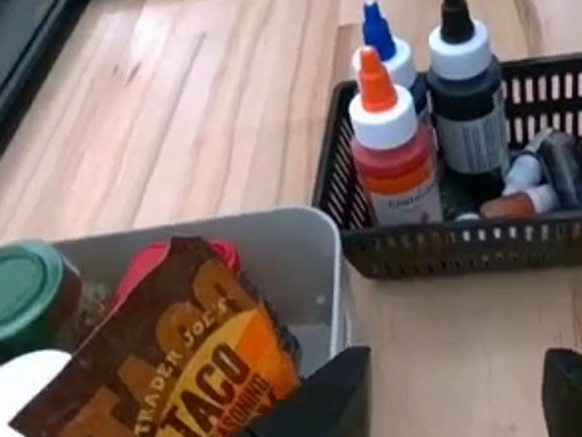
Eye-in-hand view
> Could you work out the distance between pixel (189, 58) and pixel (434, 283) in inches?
11.9 inches.
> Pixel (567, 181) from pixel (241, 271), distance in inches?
6.2 inches.
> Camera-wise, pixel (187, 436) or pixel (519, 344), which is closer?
Pixel (187, 436).
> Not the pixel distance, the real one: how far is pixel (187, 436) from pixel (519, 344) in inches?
6.0 inches.
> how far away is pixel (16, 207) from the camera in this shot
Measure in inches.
18.4 inches.
